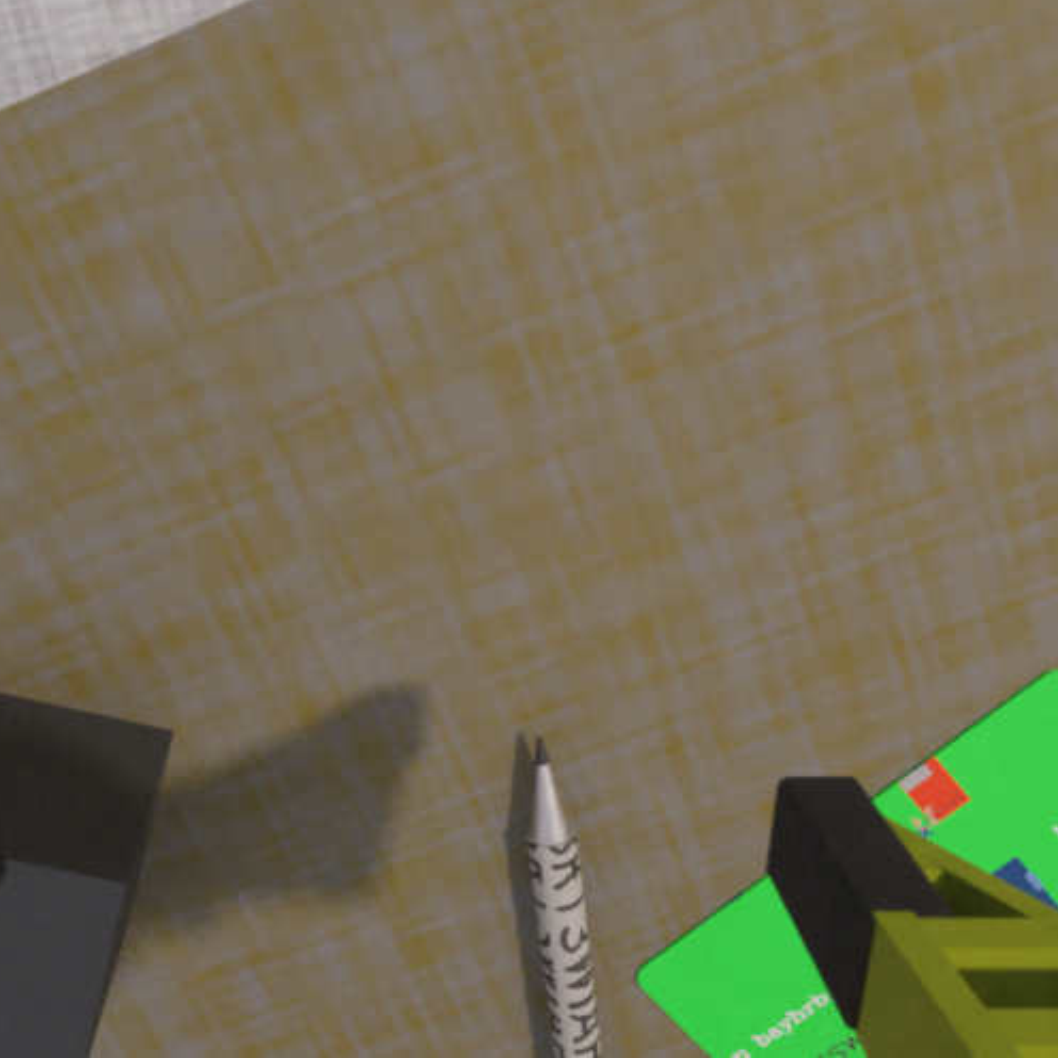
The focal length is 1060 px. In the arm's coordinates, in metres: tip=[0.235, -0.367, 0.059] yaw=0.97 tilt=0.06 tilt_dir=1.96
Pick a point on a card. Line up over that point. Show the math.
Card: at (973, 796)
Spot straight below the gripper: (372, 597)
Offset right in the picture ≈ 0.097 m
Offset up in the picture ≈ -0.035 m
Picture right, in the arm's axes = (cos(yaw), sin(yaw)) = (cos(0.97), sin(0.97)) = (0.565, 0.825)
Picture up, in the arm's axes = (-sin(yaw), cos(yaw)) = (-0.825, 0.565)
Move = offset right × picture right + offset up × picture up = 0.097 × (0.565, 0.825) + (-0.035) × (-0.825, 0.565) = (0.084, 0.060) m
Goal = tip + move = (0.235, -0.367) + (0.084, 0.060) = (0.319, -0.307) m
Distance to move = √(0.084² + 0.060²) = 0.103 m
Lined up already (within 0.02 m)? 0.103 ≥ 0.02, so no
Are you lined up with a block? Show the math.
Block: at (54, 858)
Spot straight below the gripper: (372, 597)
Offset right in the picture ≈ -0.040 m
Offset up in the picture ≈ -0.019 m
Picture right, in the arm's axes = (cos(yaw), sin(yaw)) = (cos(0.97), sin(0.97)) = (0.565, 0.825)
Picture up, in the arm's axes = (-sin(yaw), cos(yaw)) = (-0.825, 0.565)
Move = offset right × picture right + offset up × picture up = -0.040 × (0.565, 0.825) + (-0.019) × (-0.825, 0.565) = (-0.007, -0.044) m
Goal = tip + move = (0.235, -0.367) + (-0.007, -0.044) = (0.228, -0.411) m
Distance to move = √((-0.007)² + (-0.044)²) = 0.045 m
Lined up (within 0.02 m)? 0.045 ≥ 0.02, so no
